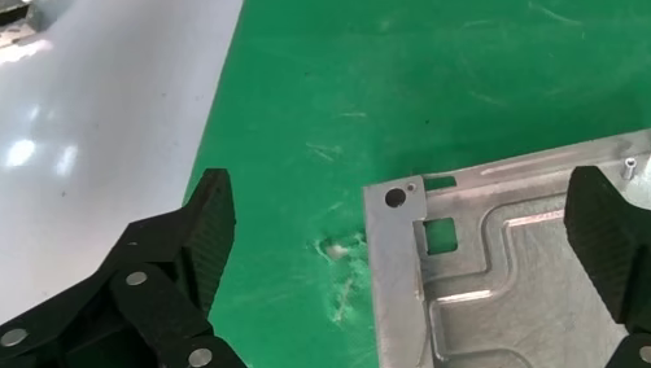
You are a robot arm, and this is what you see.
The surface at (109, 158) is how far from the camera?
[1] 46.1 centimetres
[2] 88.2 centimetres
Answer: [1]
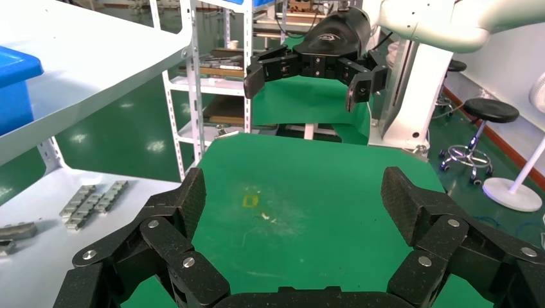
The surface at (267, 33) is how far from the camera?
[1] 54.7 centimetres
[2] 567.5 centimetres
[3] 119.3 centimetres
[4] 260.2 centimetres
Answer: [4]
